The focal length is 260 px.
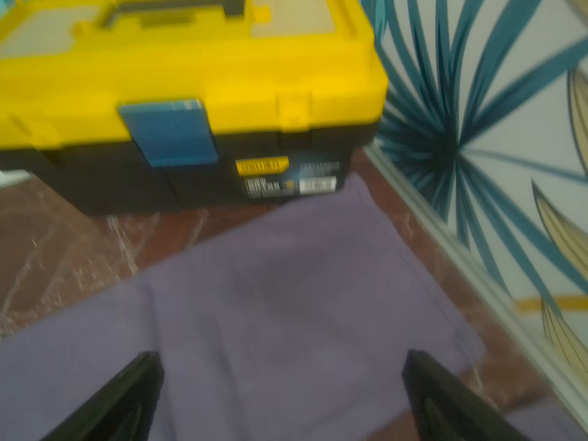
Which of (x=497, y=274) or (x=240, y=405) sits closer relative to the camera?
(x=240, y=405)

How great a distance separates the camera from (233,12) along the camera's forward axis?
9.74 inches

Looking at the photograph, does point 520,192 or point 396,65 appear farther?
point 396,65

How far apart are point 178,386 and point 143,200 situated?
19.9 cm

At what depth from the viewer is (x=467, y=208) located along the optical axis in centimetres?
33.5

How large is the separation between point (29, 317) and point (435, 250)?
1.510 ft

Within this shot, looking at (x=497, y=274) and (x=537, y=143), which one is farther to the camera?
(x=497, y=274)

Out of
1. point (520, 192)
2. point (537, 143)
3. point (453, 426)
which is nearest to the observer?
point (453, 426)

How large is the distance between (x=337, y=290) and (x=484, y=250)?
19.9 centimetres

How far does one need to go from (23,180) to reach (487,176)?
0.637m

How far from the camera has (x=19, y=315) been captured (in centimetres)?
26.9

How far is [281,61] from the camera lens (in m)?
0.211

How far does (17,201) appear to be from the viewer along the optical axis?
1.167ft

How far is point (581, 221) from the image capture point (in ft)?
0.759

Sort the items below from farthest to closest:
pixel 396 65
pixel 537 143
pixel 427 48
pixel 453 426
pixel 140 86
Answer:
pixel 396 65
pixel 427 48
pixel 537 143
pixel 140 86
pixel 453 426

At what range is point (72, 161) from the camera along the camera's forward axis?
9.62 inches

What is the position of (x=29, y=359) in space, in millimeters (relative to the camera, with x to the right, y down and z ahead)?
(-262, 129, 245)

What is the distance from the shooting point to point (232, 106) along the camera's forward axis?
22.2 cm

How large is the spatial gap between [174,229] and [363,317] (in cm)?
24.7

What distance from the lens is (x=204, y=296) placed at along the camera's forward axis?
0.919ft

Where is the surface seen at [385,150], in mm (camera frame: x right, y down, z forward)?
(153, -111, 444)

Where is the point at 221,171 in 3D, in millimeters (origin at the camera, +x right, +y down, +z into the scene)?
(-79, -50, 279)

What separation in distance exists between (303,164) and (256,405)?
220mm
